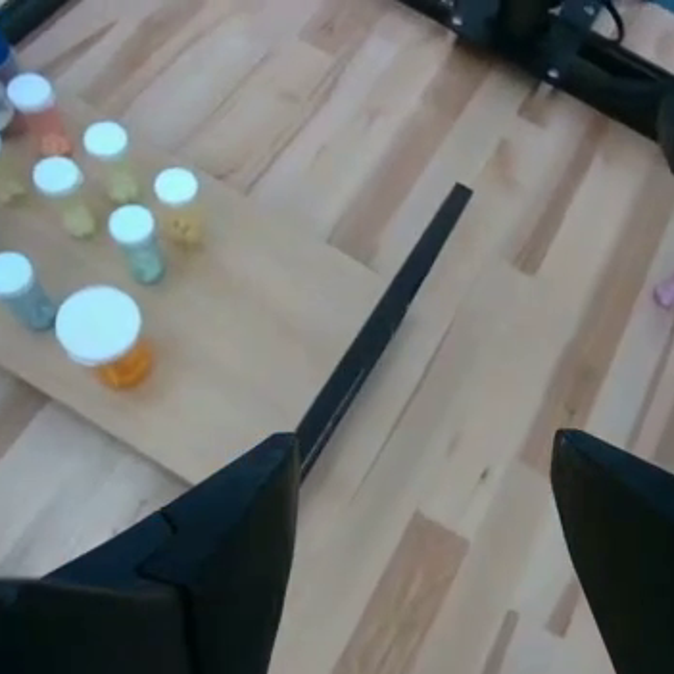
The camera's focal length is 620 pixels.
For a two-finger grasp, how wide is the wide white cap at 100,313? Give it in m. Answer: 0.045 metres
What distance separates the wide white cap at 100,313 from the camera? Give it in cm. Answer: 34.9 centimetres
